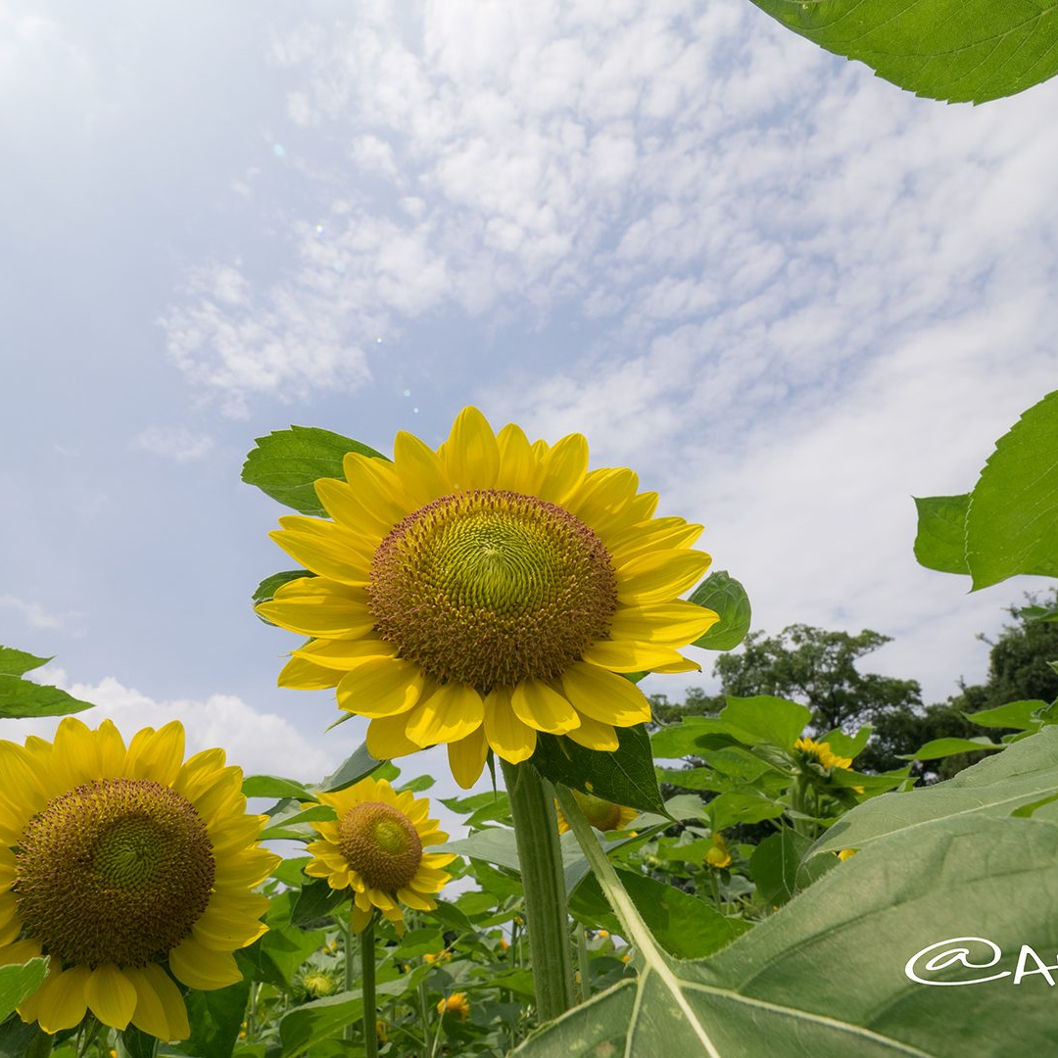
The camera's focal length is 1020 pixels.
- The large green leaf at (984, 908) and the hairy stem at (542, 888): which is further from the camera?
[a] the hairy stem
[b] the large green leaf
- [a] the hairy stem
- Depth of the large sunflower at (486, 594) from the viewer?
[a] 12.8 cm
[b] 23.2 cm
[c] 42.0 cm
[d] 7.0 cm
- [c] 42.0 cm
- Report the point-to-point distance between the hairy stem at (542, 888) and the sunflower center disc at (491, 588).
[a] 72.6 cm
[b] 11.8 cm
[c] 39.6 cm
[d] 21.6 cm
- [b] 11.8 cm
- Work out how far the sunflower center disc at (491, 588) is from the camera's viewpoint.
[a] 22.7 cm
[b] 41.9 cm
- [b] 41.9 cm
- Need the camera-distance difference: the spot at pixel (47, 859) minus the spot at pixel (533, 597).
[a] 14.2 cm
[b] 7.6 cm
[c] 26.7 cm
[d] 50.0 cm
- [a] 14.2 cm
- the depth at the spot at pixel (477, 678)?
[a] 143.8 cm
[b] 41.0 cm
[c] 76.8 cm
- [b] 41.0 cm
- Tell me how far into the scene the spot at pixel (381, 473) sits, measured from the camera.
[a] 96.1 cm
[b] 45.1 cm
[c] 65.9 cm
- [b] 45.1 cm
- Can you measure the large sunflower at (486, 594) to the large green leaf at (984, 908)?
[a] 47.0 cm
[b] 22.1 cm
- [b] 22.1 cm
